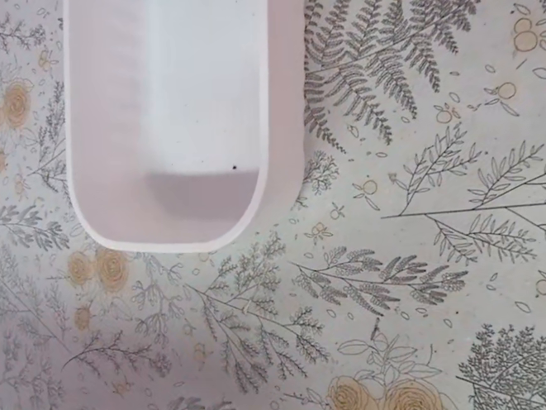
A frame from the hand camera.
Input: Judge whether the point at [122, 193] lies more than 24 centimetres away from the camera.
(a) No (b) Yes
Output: (b) Yes
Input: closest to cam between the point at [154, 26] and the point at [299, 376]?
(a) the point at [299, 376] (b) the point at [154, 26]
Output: (a) the point at [299, 376]
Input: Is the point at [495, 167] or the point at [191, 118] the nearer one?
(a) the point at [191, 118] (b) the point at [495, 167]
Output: (b) the point at [495, 167]
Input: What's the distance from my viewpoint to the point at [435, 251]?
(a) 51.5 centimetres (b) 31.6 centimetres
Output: (b) 31.6 centimetres
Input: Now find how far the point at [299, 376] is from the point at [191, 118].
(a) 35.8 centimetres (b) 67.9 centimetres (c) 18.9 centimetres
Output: (c) 18.9 centimetres
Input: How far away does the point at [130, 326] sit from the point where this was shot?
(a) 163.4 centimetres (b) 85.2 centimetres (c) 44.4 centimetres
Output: (c) 44.4 centimetres
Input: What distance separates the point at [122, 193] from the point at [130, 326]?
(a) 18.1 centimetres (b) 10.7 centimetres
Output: (b) 10.7 centimetres
